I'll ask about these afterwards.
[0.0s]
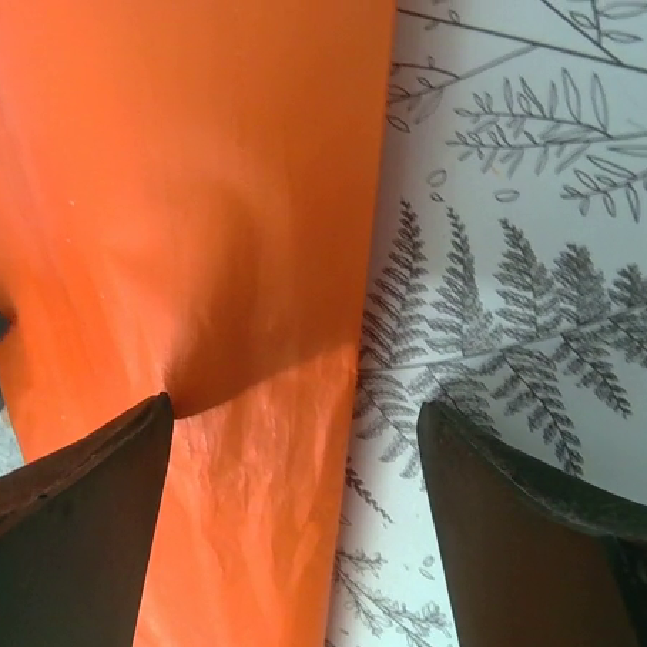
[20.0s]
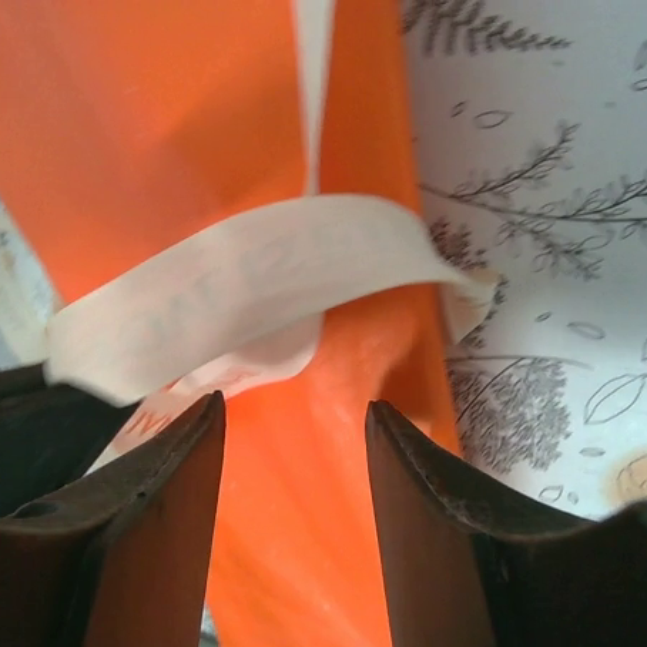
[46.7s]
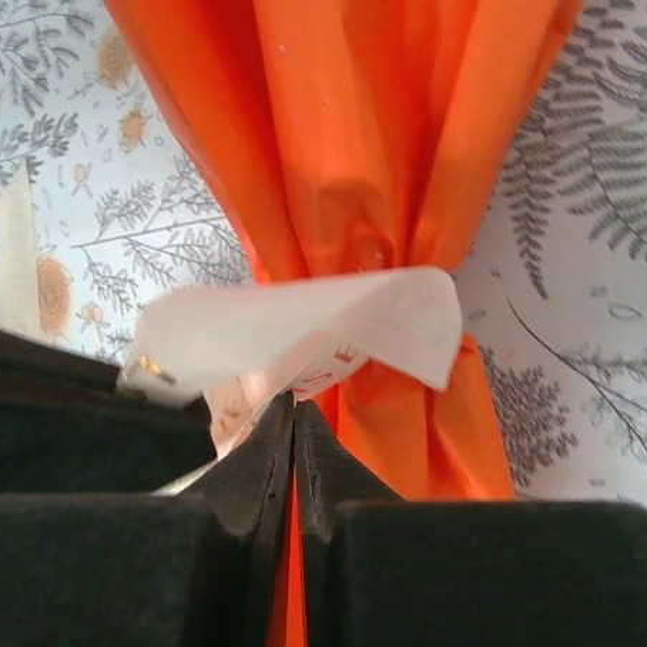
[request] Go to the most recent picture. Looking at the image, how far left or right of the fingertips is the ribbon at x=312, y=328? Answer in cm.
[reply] right: 0.4 cm
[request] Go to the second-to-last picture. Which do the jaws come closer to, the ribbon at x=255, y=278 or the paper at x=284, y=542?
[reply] the ribbon
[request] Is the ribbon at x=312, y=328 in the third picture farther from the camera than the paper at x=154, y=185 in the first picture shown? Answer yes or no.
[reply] no
